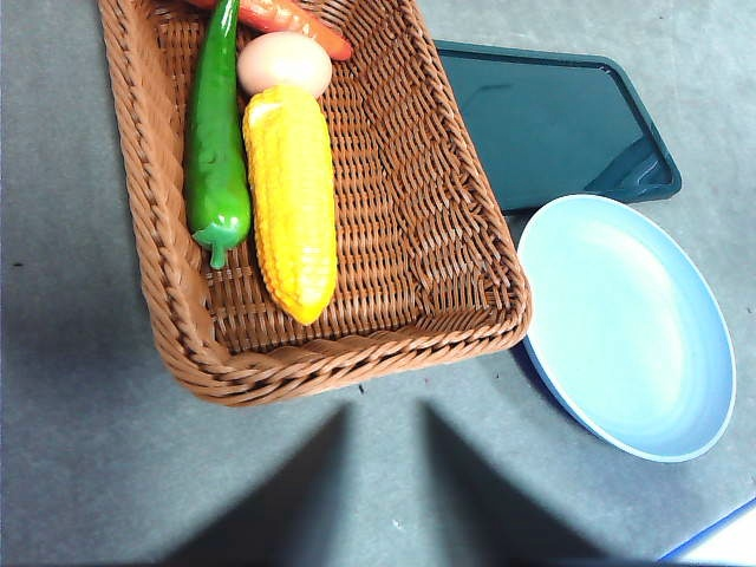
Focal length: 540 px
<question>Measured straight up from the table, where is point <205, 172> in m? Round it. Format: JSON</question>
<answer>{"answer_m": 0.05}</answer>
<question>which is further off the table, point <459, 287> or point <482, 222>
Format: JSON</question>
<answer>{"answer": "point <482, 222>"}</answer>
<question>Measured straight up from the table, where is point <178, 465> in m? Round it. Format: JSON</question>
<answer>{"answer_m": 0.00}</answer>
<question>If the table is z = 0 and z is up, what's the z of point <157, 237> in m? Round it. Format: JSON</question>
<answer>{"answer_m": 0.06}</answer>
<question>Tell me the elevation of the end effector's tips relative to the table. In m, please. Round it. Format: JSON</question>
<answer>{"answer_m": 0.17}</answer>
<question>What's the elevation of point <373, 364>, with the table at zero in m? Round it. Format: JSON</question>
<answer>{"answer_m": 0.06}</answer>
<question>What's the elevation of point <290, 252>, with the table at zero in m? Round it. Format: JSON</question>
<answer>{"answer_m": 0.05}</answer>
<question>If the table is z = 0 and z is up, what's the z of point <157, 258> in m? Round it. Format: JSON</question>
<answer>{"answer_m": 0.07}</answer>
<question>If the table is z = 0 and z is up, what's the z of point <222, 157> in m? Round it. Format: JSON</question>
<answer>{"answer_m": 0.05}</answer>
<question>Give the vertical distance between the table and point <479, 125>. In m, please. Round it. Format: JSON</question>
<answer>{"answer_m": 0.00}</answer>
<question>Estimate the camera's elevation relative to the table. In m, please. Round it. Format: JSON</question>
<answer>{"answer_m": 0.29}</answer>
